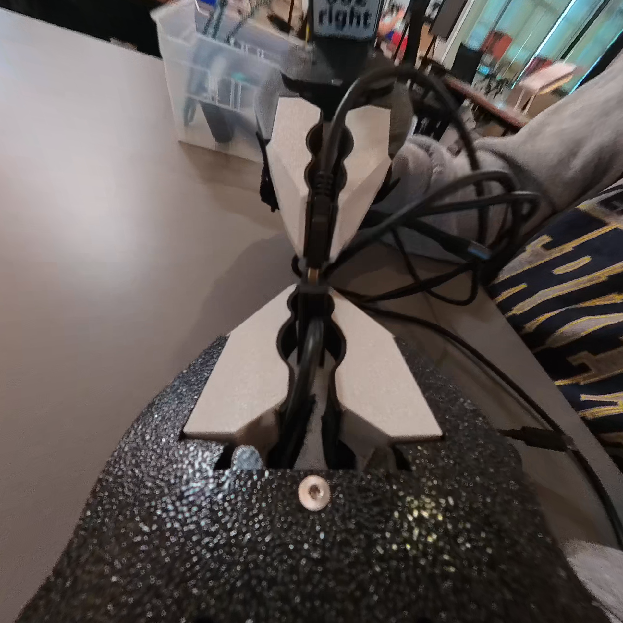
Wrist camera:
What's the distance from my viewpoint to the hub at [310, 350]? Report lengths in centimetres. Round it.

Estimated at 9 centimetres.

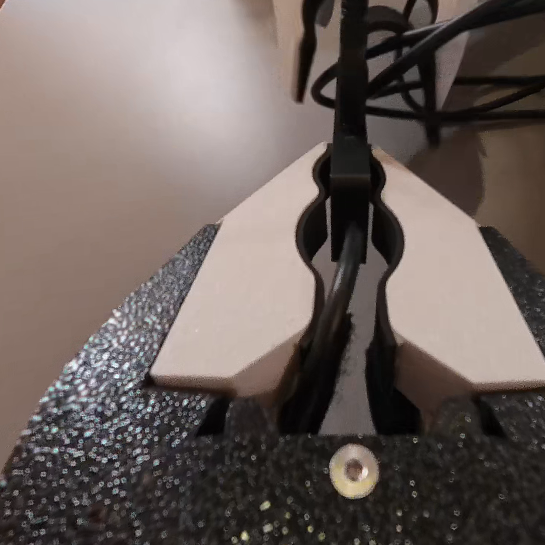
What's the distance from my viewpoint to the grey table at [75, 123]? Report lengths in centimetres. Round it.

Estimated at 30 centimetres.

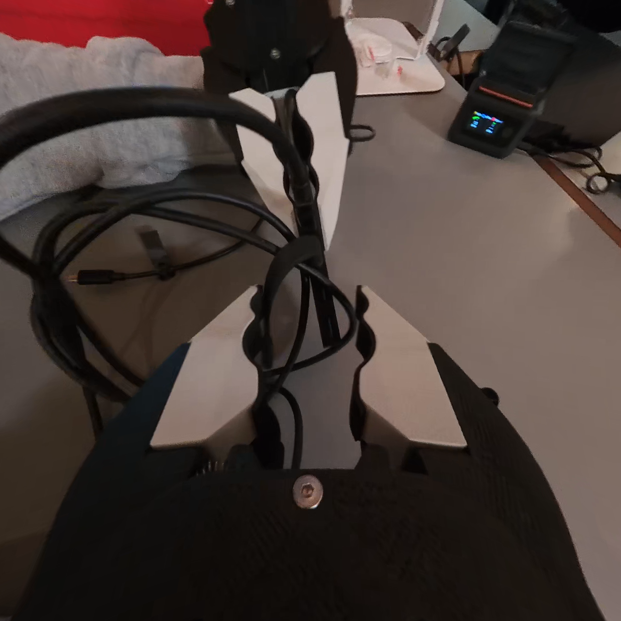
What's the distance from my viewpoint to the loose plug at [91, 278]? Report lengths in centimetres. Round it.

Estimated at 20 centimetres.

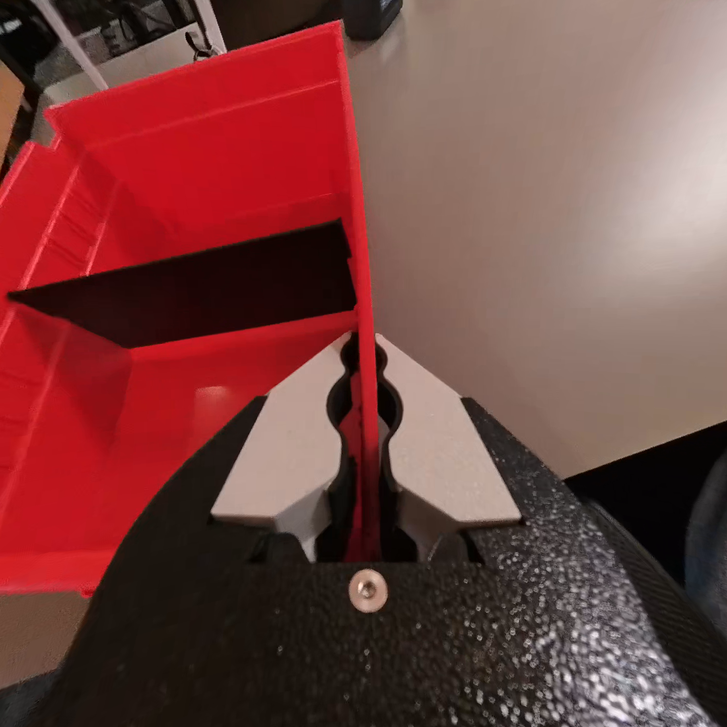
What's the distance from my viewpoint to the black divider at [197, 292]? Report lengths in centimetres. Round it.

Estimated at 19 centimetres.

